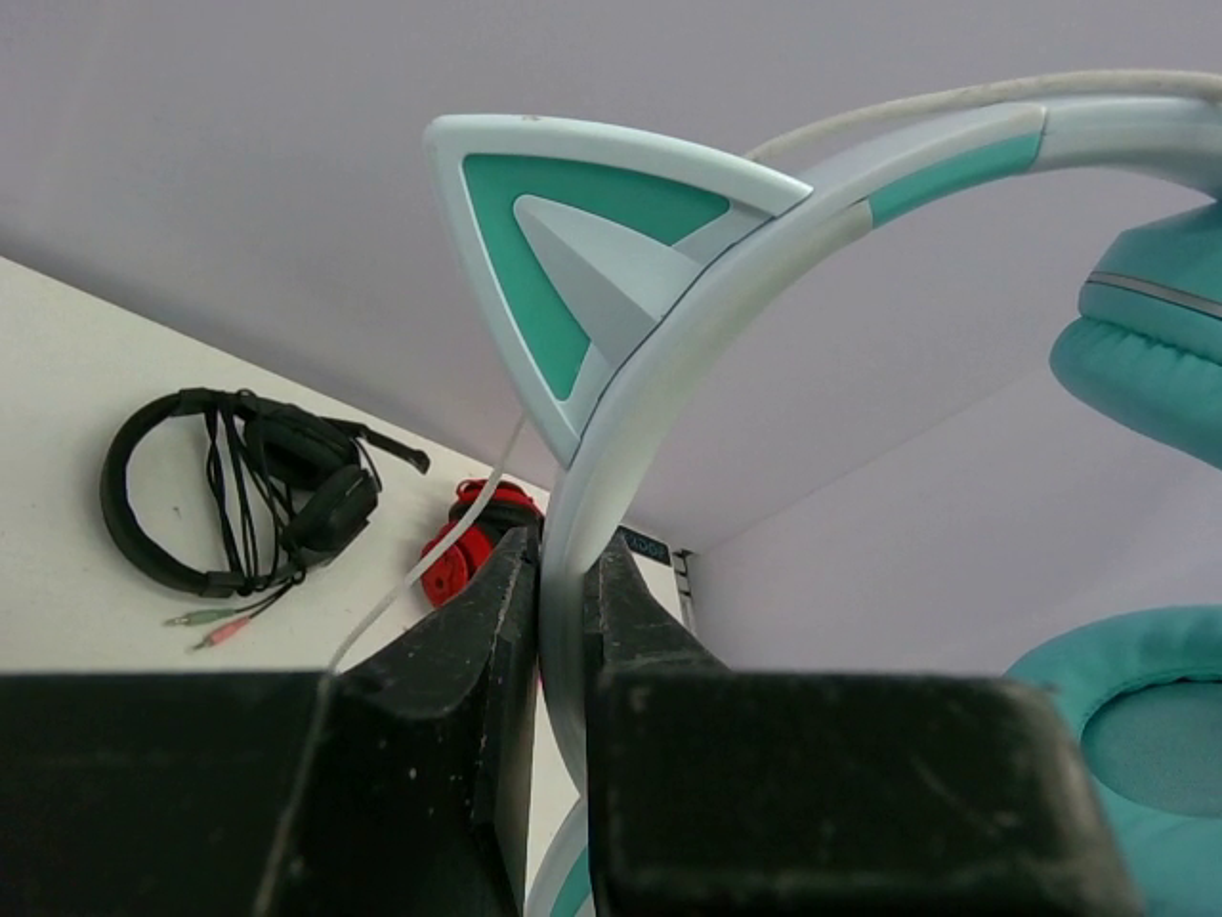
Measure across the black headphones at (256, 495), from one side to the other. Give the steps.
True size ≈ 15.7 cm
Edges: (228, 596), (283, 403)
Size in pixels = √((283 - 228)² + (596 - 403)²) = 201 px
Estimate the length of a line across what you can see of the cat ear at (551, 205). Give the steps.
True size ≈ 4.0 cm
Edges: (452, 116), (668, 310)
Size in pixels = √((668 - 452)² + (310 - 116)²) = 290 px
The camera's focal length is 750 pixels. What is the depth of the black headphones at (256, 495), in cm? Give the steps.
Depth = focal length · true size / size in pixels = 750 · 15.7 / 201 = 58.6 cm
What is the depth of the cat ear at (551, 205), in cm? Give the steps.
Depth = focal length · true size / size in pixels = 750 · 4.0 / 290 = 10.3 cm
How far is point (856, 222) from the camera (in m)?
0.103
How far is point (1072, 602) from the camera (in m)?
0.699
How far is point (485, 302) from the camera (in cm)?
11.0
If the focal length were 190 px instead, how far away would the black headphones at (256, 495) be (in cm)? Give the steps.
Depth = focal length · true size / size in pixels = 190 · 15.7 / 201 = 14.8 cm
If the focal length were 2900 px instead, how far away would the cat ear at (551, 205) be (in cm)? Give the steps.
Depth = focal length · true size / size in pixels = 2900 · 4.0 / 290 = 40.0 cm
